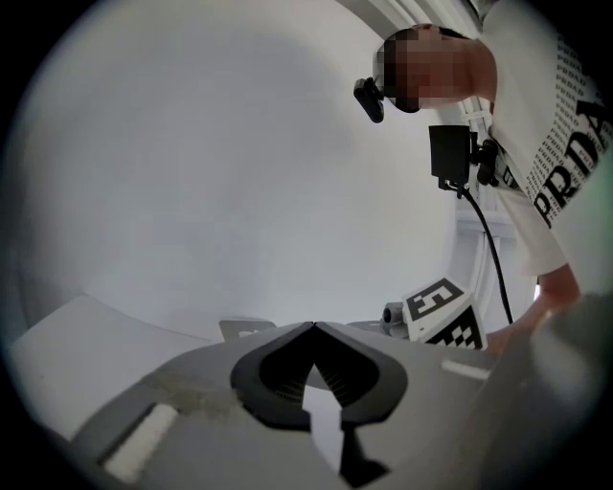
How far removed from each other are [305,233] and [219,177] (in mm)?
226

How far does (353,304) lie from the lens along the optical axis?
470 mm

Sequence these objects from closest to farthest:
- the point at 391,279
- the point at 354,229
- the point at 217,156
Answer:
the point at 217,156 → the point at 354,229 → the point at 391,279

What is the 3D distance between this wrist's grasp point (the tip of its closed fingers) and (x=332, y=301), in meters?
0.344

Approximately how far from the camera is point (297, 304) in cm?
36.9

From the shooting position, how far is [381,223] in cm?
47.7

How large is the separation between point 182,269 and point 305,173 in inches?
13.68

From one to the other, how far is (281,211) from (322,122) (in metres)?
0.282

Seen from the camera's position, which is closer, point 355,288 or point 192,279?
point 192,279

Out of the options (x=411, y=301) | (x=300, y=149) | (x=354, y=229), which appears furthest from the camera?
(x=354, y=229)

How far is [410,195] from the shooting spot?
0.539 metres

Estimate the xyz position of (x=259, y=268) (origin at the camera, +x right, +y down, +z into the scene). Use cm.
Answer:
(-11.0, 5.0, 31.2)

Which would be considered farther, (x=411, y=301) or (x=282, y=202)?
(x=282, y=202)

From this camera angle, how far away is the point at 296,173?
320mm

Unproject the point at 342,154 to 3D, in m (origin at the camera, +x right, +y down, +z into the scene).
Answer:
(0.098, -0.265, 0.370)

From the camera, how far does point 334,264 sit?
16.05 inches

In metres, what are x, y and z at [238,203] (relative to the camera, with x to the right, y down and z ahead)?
(-0.143, -0.089, 0.275)

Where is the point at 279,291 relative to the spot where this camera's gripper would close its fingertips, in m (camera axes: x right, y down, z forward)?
(-0.079, 0.057, 0.230)

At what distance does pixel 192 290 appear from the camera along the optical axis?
252 mm

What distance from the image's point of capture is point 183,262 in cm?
23.9

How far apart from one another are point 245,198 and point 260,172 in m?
0.065

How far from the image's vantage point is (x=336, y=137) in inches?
13.92

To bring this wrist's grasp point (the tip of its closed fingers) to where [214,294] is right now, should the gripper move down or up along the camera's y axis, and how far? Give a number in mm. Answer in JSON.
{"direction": "down", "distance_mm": 50}

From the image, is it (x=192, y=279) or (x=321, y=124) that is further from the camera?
(x=321, y=124)

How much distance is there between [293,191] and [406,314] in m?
0.311

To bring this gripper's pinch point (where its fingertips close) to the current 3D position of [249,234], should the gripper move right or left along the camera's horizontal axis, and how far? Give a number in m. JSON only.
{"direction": "left", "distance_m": 0.133}

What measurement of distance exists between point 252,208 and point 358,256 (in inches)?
13.39
